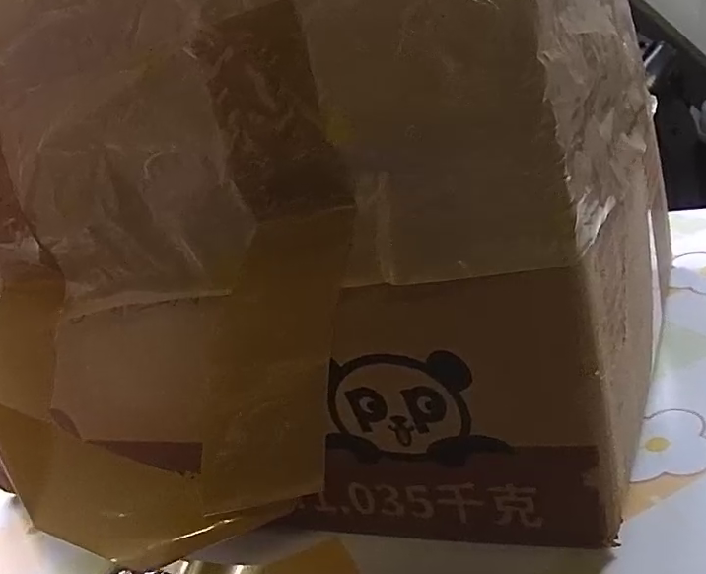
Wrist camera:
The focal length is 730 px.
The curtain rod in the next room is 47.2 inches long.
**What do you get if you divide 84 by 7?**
Dividing 84 by 7 gives 12.

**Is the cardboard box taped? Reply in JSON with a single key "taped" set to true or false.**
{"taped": true}

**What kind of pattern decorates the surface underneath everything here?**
The surface is pale with a floral pattern.

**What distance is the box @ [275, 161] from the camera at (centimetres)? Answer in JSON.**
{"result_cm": 18.0}

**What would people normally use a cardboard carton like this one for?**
It is normally used for packing, shipping or storing goods.

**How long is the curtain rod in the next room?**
The curtain rod is 47.2 inches long.

